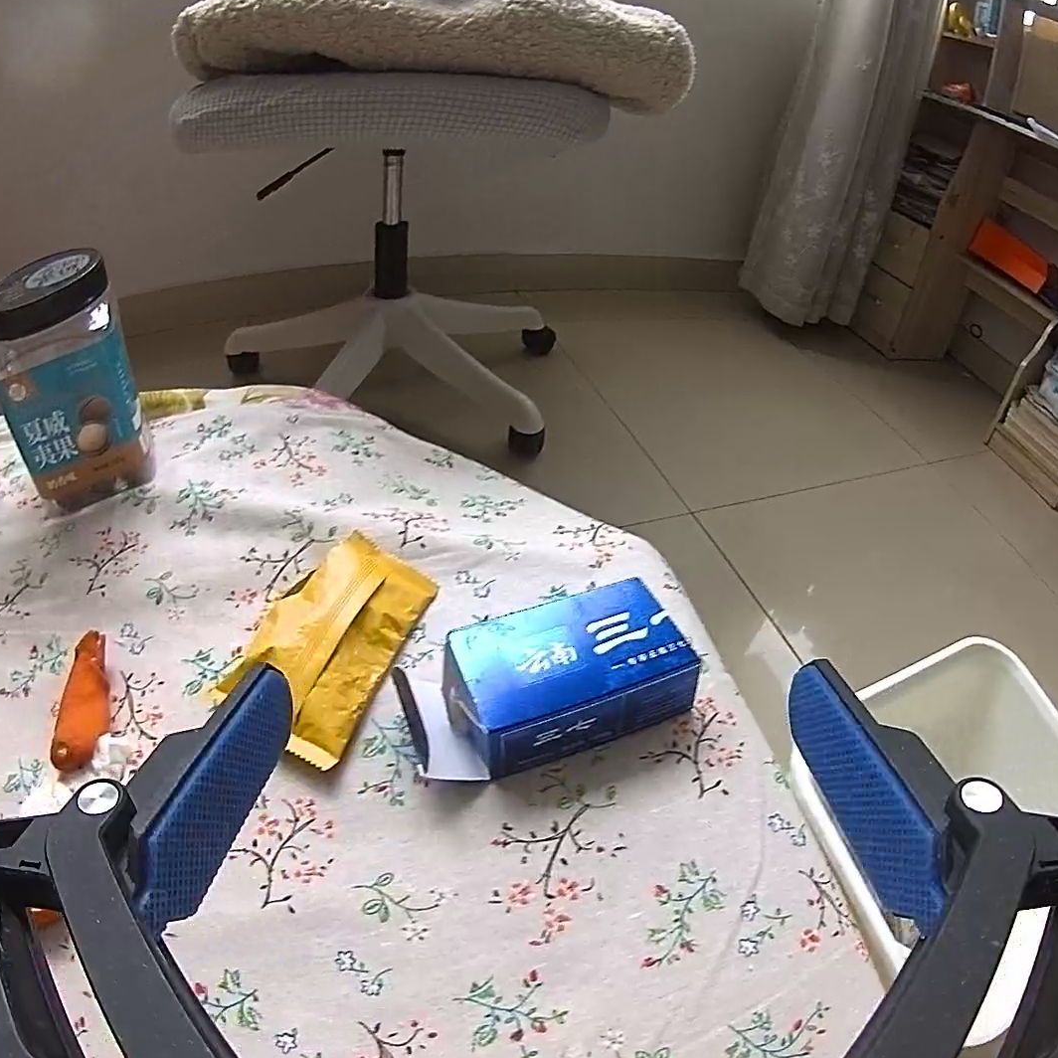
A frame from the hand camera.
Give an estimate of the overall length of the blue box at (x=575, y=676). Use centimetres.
11.5
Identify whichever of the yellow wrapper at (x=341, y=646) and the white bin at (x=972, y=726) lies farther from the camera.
white bin
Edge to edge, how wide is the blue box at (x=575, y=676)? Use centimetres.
7.1
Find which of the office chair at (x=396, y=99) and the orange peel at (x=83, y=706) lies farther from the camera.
office chair
